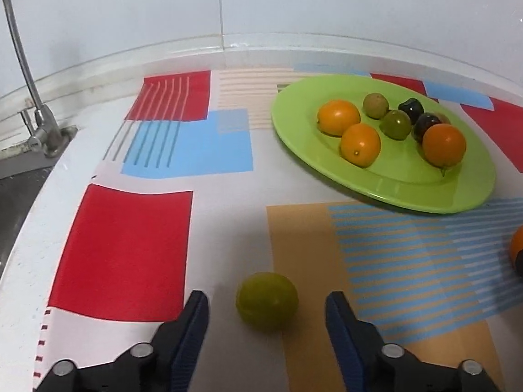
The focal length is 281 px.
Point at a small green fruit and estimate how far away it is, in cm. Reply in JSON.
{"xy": [266, 301], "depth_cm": 12.1}
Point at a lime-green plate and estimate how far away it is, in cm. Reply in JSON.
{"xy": [408, 199], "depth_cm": 17.0}
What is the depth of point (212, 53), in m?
0.294
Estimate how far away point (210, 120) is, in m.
0.259
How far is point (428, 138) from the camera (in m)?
0.200
